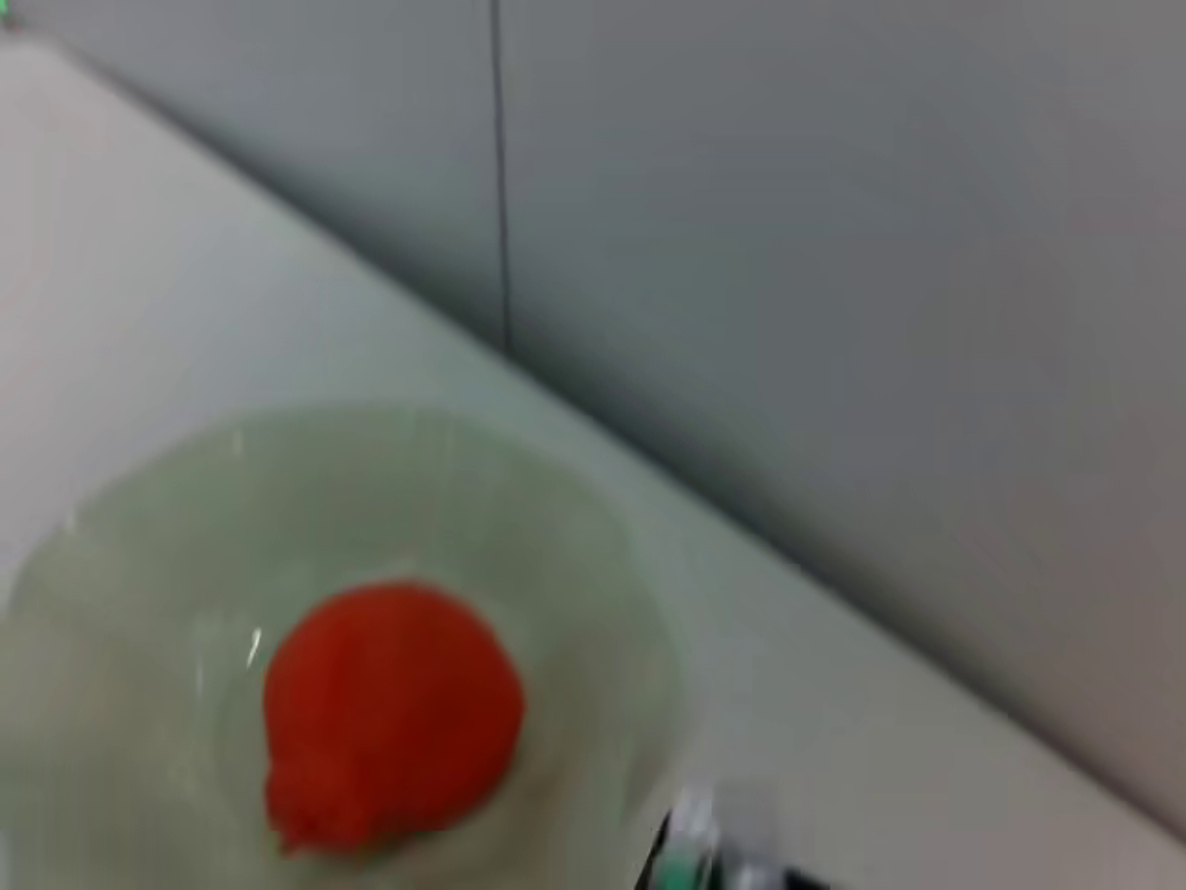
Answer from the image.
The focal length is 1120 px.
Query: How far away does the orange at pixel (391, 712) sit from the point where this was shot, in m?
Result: 0.341
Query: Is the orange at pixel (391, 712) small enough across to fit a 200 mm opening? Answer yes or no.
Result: yes
